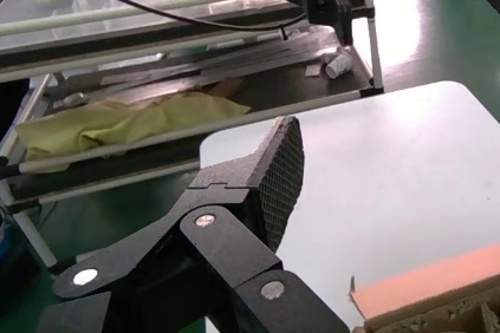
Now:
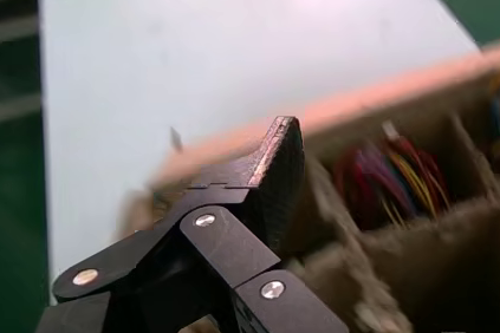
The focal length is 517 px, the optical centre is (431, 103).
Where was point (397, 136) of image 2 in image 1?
out of view
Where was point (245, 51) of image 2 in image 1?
[368, 204]
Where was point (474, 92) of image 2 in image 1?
out of view
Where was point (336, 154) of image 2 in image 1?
out of view
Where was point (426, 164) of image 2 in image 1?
out of view
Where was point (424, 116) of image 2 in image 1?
out of view
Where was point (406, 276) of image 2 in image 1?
out of view
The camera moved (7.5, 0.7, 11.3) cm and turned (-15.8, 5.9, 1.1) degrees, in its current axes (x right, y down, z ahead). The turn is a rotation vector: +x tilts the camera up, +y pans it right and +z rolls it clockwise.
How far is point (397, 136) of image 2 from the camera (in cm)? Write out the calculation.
In image 1: out of view, so can't triangulate
Estimated depth ≈ 32.6 cm
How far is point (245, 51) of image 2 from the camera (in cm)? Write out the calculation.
In image 1: (368, 204)
Lens distortion: small
Corrected for the turn = (368, 204) rotated by (15.8, -5.9, -1.1) degrees = (315, 62)
Parallax in x = 315 - 245 = 70 px
Pixels from centre = 315 - 431 = -116 px
Depth = (focal length * move right - pixels from centre * move ahead) / parallax = (517 * 7.5 - (-116) * 11.3) / 70 = (3877.5 - (-1310.8)) / 70 = 5188.3 / 70 = 74.1 cm
